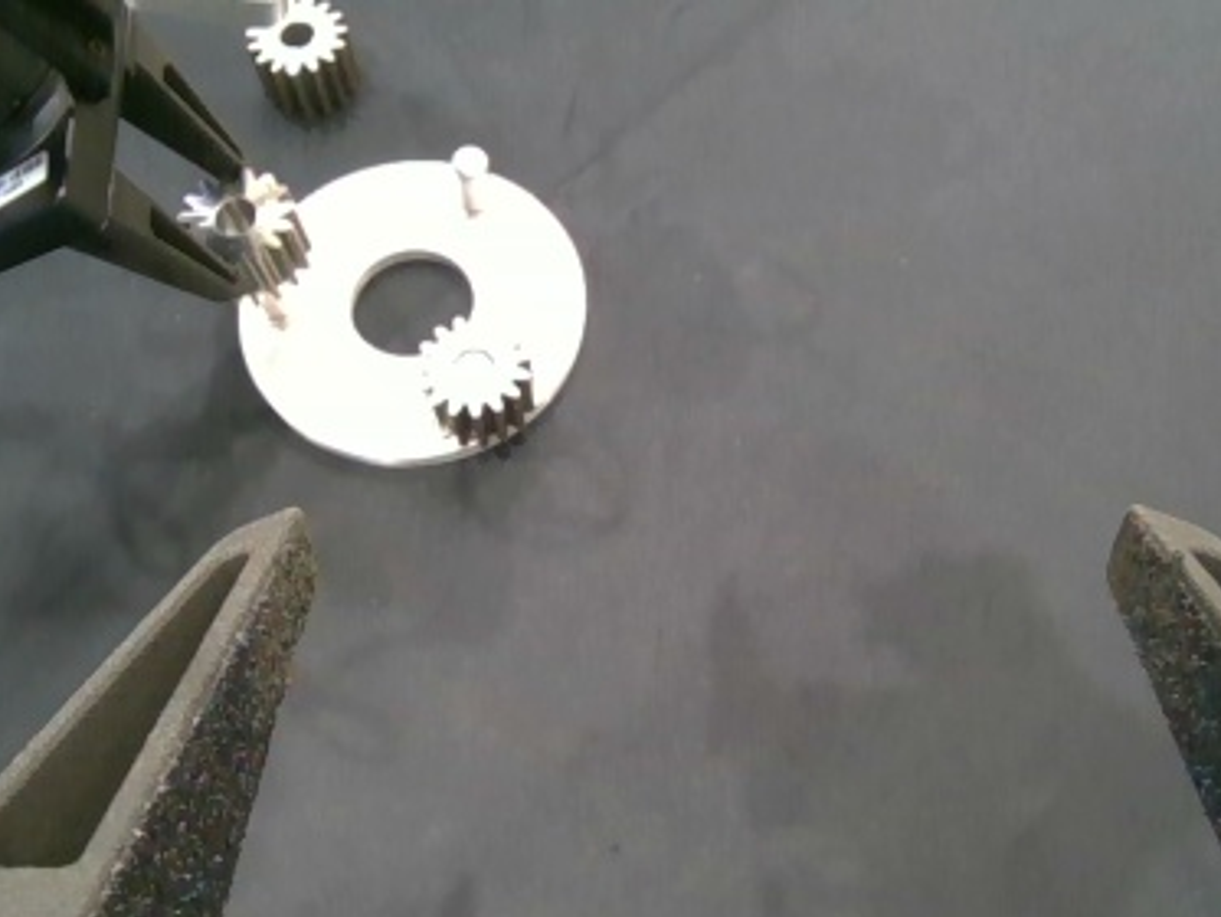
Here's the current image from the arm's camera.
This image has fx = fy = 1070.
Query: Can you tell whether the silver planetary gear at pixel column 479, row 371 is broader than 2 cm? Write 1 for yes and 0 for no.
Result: 1
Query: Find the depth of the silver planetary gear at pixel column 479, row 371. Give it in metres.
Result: 0.393 m, roughly.
